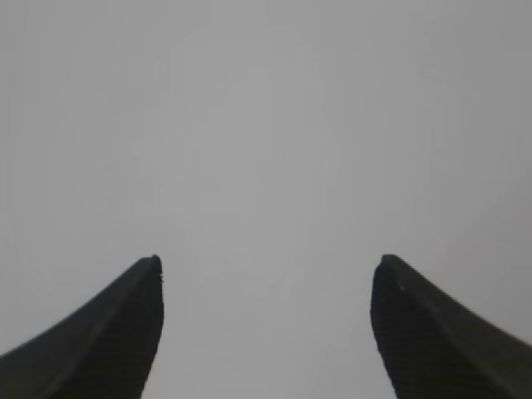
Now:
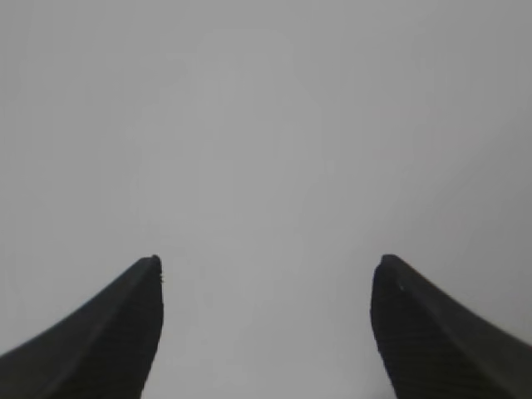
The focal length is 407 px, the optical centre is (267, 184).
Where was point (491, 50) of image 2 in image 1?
out of view
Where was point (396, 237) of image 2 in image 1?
[489, 265]
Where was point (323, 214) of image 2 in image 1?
[393, 237]
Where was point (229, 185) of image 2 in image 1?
[274, 204]
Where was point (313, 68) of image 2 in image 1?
[374, 57]
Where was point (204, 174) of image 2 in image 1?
[245, 192]
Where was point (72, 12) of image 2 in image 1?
[91, 12]
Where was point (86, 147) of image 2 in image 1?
[108, 165]
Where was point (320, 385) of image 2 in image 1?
out of view
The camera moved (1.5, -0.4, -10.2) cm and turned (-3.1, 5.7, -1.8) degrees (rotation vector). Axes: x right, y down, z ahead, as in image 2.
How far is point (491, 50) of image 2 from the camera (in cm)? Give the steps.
In image 1: out of view, so can't triangulate
Estimated depth: about 53.8 cm
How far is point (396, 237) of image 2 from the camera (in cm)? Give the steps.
In image 1: (489, 265)
Lens distortion: small
Corrected for the turn = (489, 265) rotated by (3.1, -5.7, 1.8) degrees = (435, 245)
Parallax in x = 435 - 396 = 39 px
Pixels from centre = 435 - 267 = 168 px
Depth = (focal length * move right - pixels from centre * move ahead) / parallax = (407 * 1.5 - 168 * (-10.2)) / 39 = (610.5 - (-1713.6)) / 39 = 2324.1 / 39 = 59.6 cm
